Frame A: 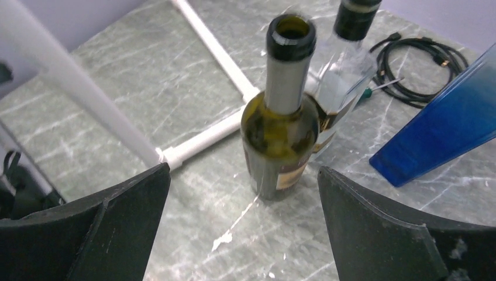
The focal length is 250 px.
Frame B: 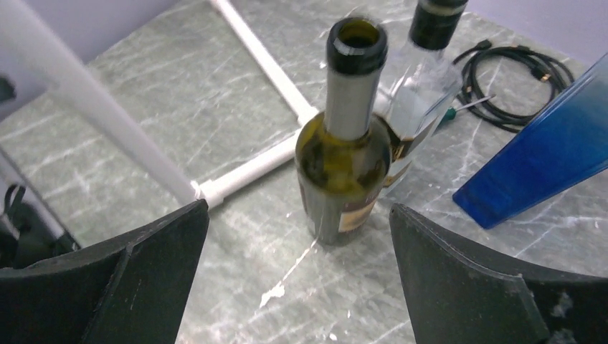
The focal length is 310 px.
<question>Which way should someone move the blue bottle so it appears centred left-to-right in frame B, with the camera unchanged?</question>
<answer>Left.</answer>
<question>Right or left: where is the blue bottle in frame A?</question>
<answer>Right.</answer>
